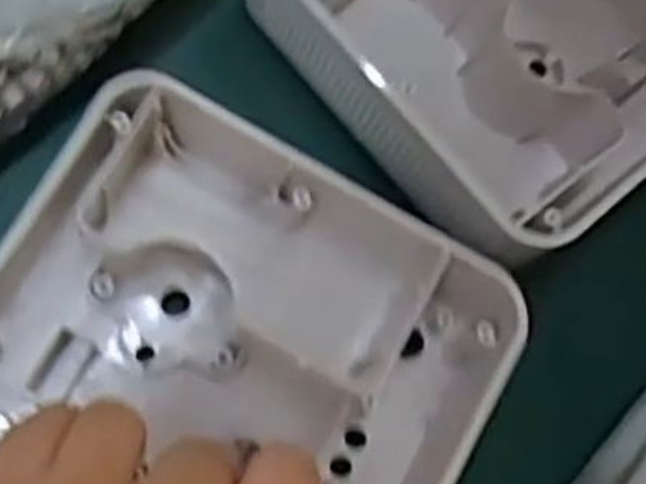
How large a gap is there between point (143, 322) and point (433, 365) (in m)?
0.085

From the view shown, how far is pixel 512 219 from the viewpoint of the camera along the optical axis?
287mm

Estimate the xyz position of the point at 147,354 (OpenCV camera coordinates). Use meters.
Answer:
(-0.050, 0.032, 0.291)

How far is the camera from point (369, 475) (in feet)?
0.958

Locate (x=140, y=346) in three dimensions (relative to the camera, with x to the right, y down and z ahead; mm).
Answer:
(-53, 30, 290)

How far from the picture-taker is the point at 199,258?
11.82 inches

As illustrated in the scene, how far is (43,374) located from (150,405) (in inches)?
1.34

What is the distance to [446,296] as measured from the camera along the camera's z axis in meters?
0.307

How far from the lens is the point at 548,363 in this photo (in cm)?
40.5

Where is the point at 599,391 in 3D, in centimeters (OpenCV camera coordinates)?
(10.1, 5.5, 40.1)

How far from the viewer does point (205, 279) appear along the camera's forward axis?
0.300 meters

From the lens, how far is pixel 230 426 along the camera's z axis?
0.291 metres

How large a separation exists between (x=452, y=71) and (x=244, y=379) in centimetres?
11.8

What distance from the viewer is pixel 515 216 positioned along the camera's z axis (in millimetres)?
287

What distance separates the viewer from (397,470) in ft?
0.961

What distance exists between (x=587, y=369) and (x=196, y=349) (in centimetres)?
17.4
